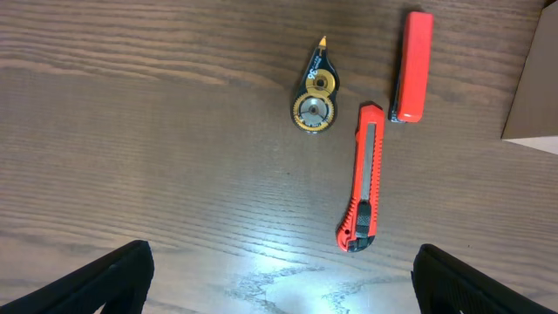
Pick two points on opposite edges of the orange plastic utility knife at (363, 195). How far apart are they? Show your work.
True size: about 14.6 cm
Edges: (353, 251), (380, 108)
Size in the image = sqrt((380 - 353)^2 + (251 - 108)^2) = 146 px
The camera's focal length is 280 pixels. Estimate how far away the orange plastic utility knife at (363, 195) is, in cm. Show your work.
Depth = focal length * true size / size in the image = 280 * 14.6 / 146 = 28.0 cm
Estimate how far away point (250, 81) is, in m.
0.301
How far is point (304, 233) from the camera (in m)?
0.298
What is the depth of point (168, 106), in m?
0.308
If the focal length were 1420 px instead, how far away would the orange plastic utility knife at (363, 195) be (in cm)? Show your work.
Depth = focal length * true size / size in the image = 1420 * 14.6 / 146 = 142.0 cm
